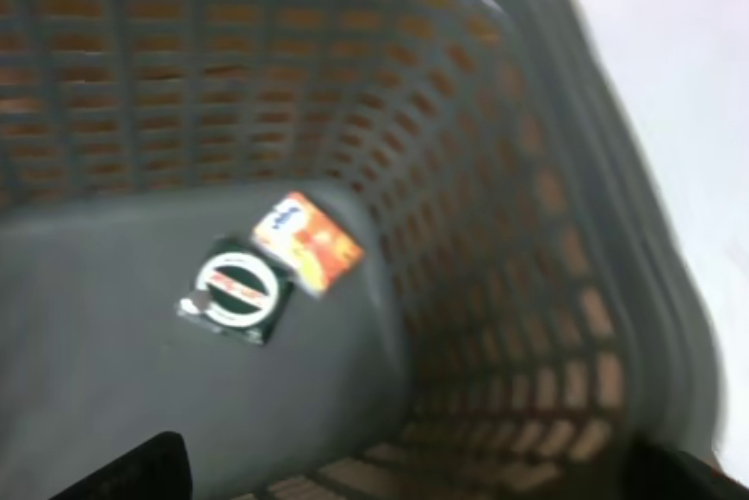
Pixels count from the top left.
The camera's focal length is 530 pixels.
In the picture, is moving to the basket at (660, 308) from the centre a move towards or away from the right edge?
Towards
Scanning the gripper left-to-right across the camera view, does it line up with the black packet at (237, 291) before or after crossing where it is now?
Before
